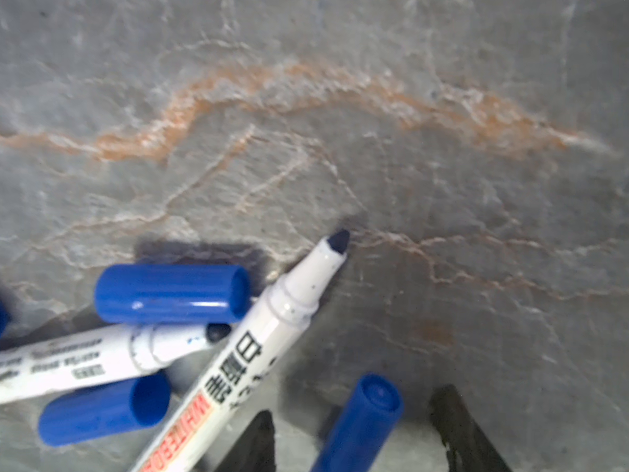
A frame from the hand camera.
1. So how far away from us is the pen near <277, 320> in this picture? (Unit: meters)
0.081 m.
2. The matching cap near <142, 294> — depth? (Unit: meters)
0.084 m.
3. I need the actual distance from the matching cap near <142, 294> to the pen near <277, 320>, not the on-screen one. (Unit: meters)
0.034 m.
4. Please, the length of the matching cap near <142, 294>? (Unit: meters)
0.037 m.
